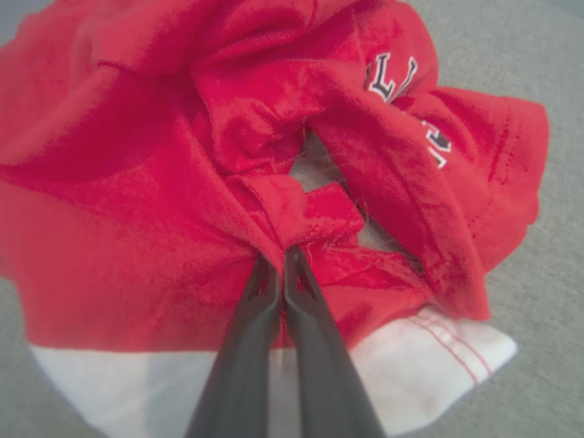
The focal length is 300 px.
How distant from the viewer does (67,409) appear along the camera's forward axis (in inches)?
3.71

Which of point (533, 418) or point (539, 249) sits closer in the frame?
point (533, 418)

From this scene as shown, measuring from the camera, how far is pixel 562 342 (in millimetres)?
105

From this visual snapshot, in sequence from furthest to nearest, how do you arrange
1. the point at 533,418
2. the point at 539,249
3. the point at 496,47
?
the point at 496,47, the point at 539,249, the point at 533,418

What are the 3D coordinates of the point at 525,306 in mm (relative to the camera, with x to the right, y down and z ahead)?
(88, 33, 109)

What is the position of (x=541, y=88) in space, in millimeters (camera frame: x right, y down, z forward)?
(131, -69, 156)

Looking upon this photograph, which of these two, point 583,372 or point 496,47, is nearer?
point 583,372

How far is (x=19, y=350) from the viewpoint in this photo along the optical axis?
4.00 inches

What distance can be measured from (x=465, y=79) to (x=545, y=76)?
0.165ft

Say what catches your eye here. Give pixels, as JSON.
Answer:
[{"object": "garment", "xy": [142, 182]}]

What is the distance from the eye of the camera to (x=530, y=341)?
0.105 m

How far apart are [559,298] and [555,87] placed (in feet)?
0.385

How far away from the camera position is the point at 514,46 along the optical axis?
17.0cm

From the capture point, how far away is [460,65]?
158 mm

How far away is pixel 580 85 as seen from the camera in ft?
0.529

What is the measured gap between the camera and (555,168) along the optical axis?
0.135 m

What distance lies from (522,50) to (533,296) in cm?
14.3

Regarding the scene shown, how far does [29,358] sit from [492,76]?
0.241m
